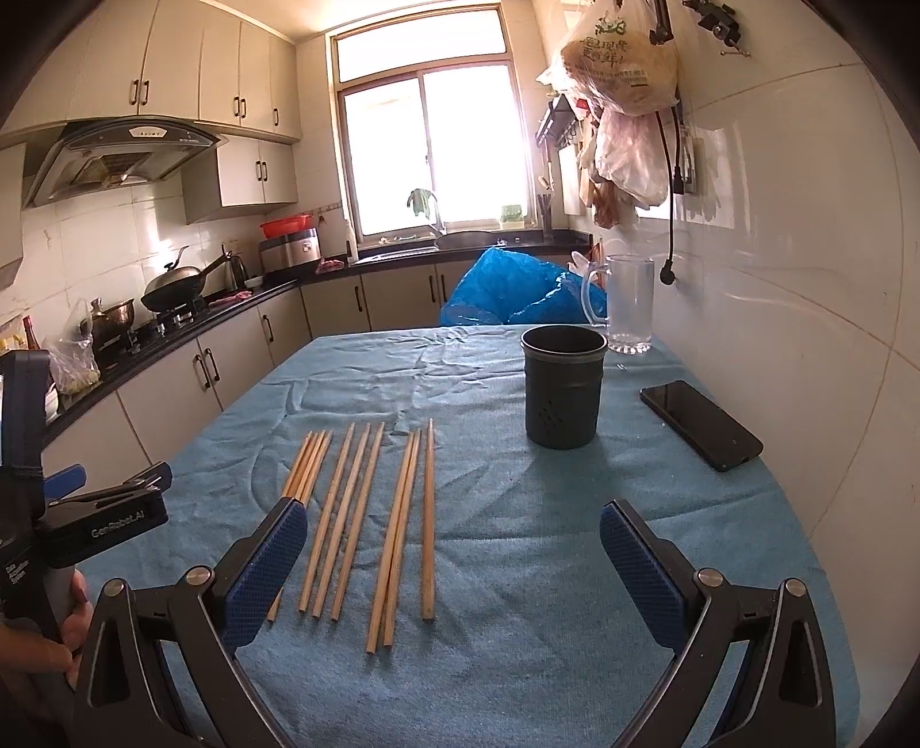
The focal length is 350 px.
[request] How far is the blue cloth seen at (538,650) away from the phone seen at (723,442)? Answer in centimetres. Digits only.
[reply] 27.4
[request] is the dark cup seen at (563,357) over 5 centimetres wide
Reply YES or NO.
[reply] YES
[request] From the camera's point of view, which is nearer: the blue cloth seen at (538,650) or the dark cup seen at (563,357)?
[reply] blue cloth
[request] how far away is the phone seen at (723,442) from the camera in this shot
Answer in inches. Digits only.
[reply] 11.0
